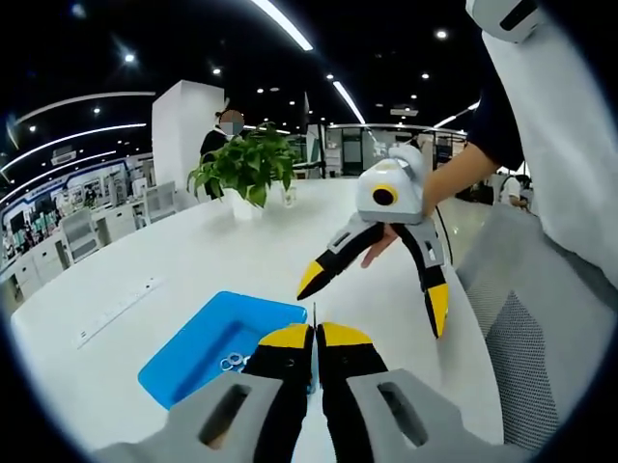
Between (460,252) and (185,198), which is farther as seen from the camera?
(185,198)

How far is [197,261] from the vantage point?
16.82 inches

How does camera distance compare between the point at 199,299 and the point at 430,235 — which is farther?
the point at 199,299

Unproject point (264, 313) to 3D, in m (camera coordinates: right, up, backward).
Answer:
(-0.059, -0.097, -0.228)

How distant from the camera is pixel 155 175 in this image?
2.76 meters

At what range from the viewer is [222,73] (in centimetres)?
251.5

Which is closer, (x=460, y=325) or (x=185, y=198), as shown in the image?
(x=460, y=325)

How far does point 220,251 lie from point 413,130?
5999mm

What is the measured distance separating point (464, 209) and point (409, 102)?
3.06 meters

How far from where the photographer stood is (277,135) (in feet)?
2.15

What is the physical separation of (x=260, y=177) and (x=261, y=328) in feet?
1.60

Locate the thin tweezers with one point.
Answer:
[315, 318]

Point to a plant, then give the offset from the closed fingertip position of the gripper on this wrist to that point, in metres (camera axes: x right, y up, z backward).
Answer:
[246, 164], offset (-0.208, 0.269, -0.468)

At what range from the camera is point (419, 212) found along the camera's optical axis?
0.655 ft

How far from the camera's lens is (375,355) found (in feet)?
0.23

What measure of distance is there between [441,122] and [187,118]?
625.0 centimetres

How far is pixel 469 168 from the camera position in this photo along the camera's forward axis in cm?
23.7

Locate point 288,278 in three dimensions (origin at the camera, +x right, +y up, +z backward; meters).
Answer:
(-0.044, -0.083, -0.363)

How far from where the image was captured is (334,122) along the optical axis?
17.194 ft
